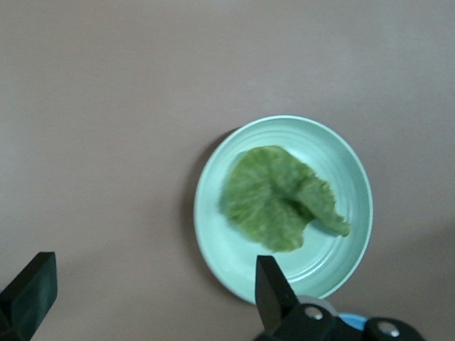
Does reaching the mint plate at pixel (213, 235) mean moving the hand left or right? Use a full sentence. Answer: In the photo, the mint plate at pixel (213, 235) is found to the right of the gripper.
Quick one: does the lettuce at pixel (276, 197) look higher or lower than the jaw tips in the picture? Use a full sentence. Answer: In the picture, the lettuce at pixel (276, 197) appears higher than the jaw tips.
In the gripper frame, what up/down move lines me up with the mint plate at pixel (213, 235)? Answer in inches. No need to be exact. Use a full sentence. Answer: The up/down offset of the mint plate at pixel (213, 235) from the tool axis, in gripper coordinates, is 2 inches down.
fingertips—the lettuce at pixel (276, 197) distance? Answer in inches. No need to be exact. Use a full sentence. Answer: The straight-line distance between the gripper tips and the lettuce at pixel (276, 197) is 9 inches.
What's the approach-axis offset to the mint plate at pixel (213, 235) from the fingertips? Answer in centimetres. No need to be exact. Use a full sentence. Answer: Projected onto the approach axis, the distance from the fingertips to the mint plate at pixel (213, 235) comes to 18 centimetres.
